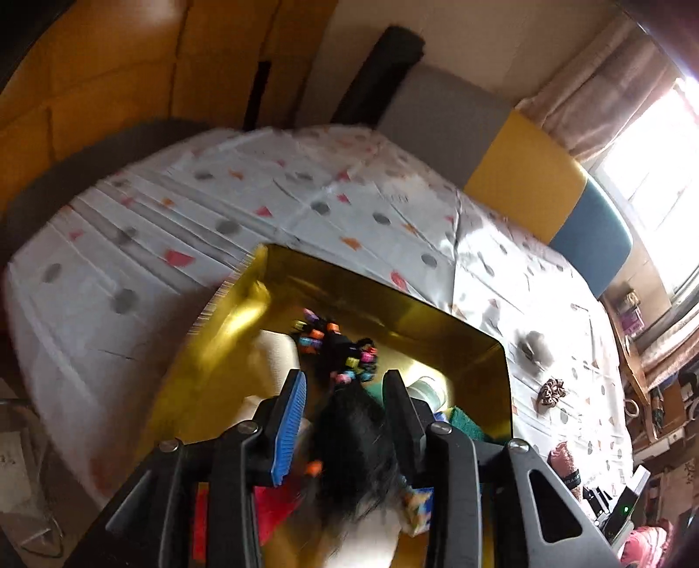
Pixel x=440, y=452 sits 2.8 inches from the camera.
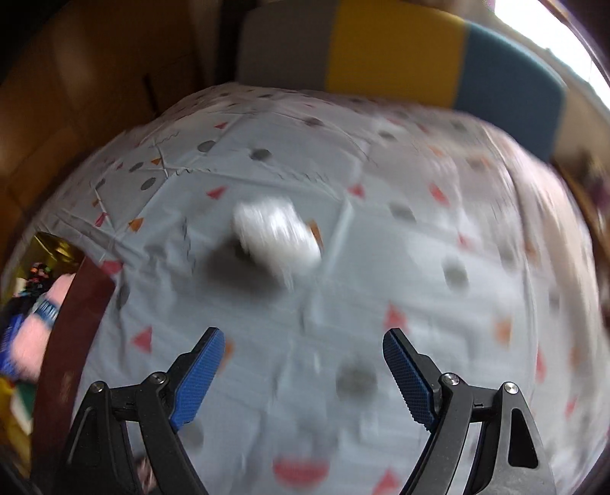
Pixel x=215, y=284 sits 7.7 inches from the camera.
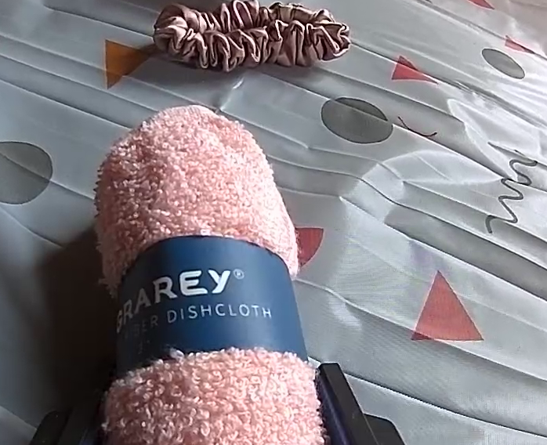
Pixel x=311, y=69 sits 8.4 inches from the camera.
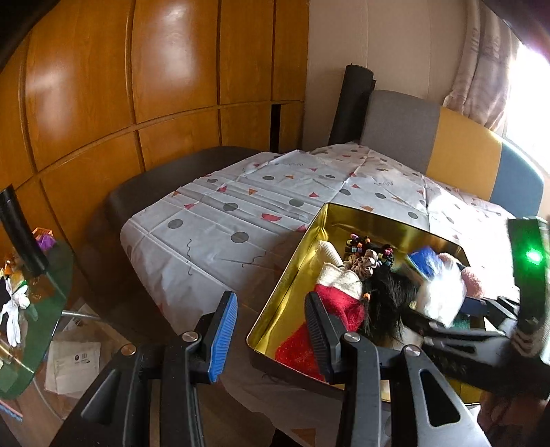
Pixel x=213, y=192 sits 18.3 inches from the camera.
